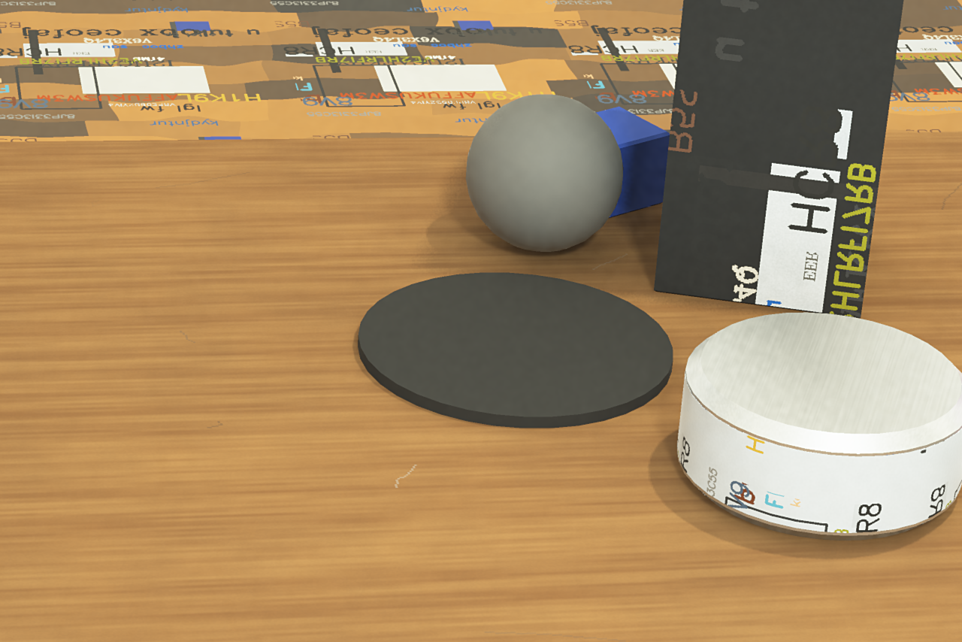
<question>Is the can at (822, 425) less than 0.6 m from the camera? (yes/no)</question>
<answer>No</answer>
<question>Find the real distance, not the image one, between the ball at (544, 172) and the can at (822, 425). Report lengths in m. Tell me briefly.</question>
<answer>About 0.178 m.</answer>
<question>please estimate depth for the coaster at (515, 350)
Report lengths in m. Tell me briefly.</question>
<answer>Roughly 0.999 m from the viewpoint.</answer>
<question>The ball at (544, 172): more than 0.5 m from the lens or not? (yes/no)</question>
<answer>Yes</answer>
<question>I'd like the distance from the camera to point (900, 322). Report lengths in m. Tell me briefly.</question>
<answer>About 1.045 m.</answer>
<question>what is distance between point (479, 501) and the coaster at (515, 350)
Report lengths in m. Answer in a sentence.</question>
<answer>I get 0.090 m.</answer>
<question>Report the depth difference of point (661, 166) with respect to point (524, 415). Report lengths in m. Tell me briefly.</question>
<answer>0.148 m, approximately.</answer>
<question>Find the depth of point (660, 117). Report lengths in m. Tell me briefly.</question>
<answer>Maybe 3.023 m.</answer>
